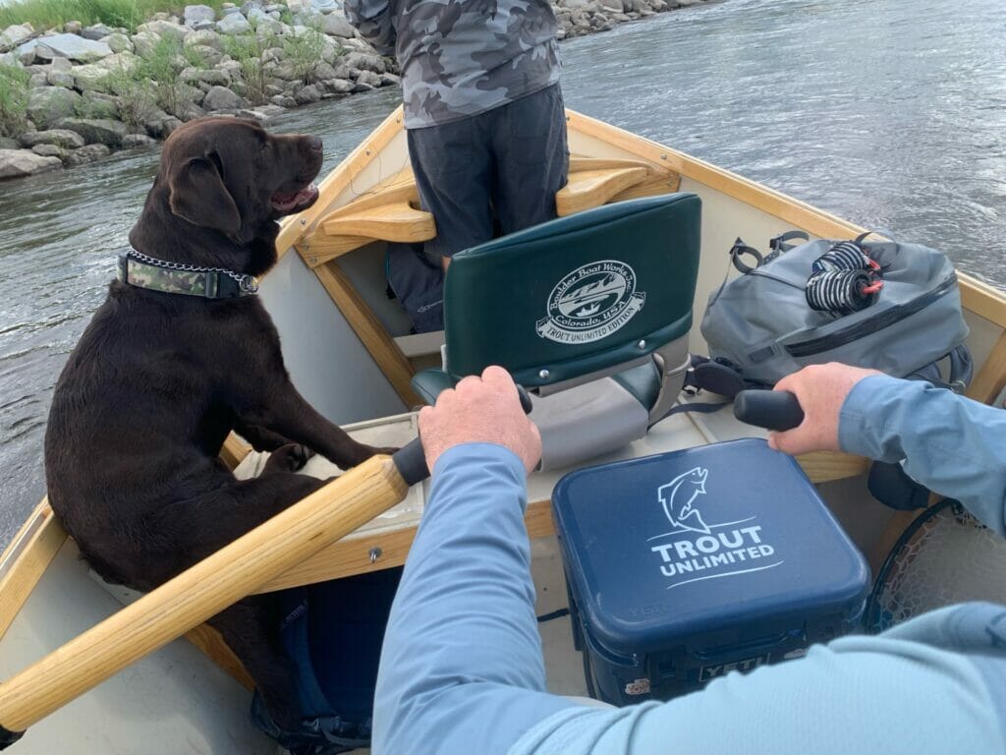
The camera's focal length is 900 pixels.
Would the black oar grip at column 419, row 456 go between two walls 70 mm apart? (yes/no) Yes.
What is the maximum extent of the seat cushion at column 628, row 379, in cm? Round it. Approx. 39 cm.
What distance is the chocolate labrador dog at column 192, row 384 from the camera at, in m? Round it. Approx. 1.47 m.
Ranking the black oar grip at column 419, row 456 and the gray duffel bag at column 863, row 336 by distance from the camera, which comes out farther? The gray duffel bag.
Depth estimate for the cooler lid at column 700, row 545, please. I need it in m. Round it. Approx. 1.07 m.
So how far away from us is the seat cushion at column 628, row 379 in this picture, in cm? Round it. Approx. 142 cm.
